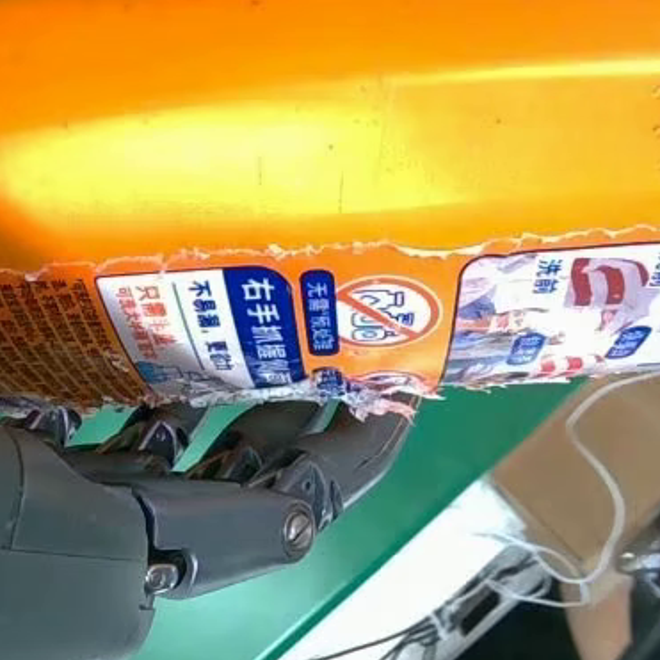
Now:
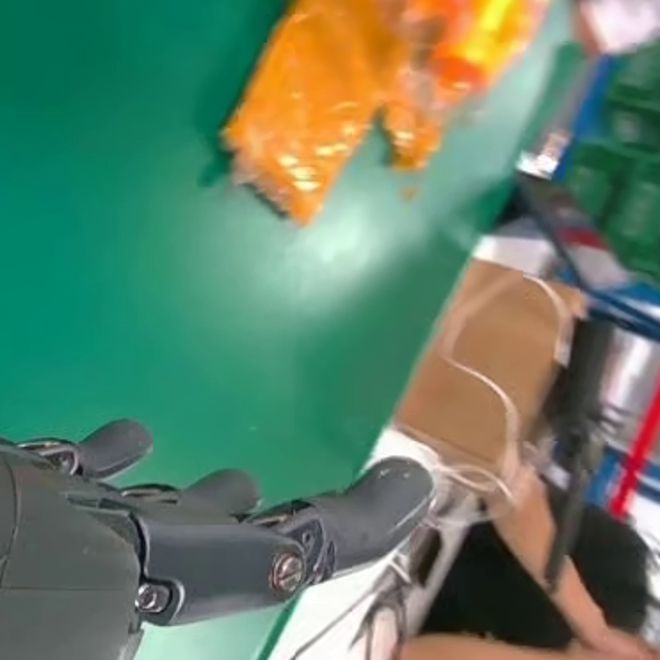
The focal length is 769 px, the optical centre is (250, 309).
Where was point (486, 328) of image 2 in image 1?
[624, 412]
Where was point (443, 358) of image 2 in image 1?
[565, 430]
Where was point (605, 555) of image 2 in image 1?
out of view
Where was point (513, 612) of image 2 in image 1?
out of view
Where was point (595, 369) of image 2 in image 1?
out of view
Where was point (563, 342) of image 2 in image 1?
out of view
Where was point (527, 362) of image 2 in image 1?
out of view
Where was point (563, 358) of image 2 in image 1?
out of view
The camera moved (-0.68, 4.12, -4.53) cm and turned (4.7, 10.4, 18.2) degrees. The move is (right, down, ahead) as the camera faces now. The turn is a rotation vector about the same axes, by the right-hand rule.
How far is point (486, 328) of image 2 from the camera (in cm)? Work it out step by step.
Match in image 1: (624, 412)
Lens distortion: small
Corrected for the turn = (624, 412) rotated by (-4.7, -10.4, -18.2) degrees = (490, 373)
Parallax in y = 373 − 328 = 45 px
Pixels from centre = 373 − 309 = 64 px
Depth = (focal length × move down − pixels from centre × move ahead) / parallax = (769 × 4.12 − 64 × (-4.53)) / 45 = (3168.28 − (-289.92)) / 45 = 3458.2 / 45 = 76.8 cm
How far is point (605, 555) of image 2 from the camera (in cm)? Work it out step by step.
Match in image 1: out of view, so can't triangulate
Depth by eye ≈ 121.4 cm
